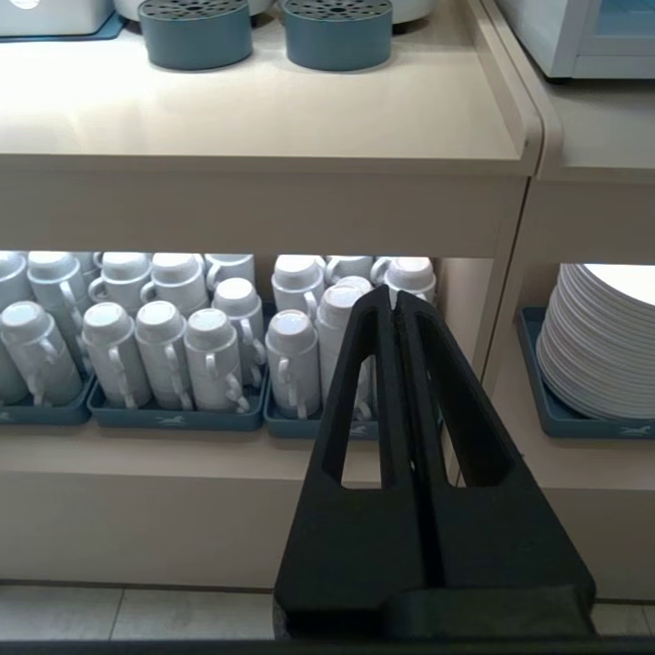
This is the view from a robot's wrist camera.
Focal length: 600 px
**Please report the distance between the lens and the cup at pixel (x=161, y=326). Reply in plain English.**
From the viewpoint of this photo, the cup at pixel (x=161, y=326) is 32.7in away.

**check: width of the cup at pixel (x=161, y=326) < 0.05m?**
nope

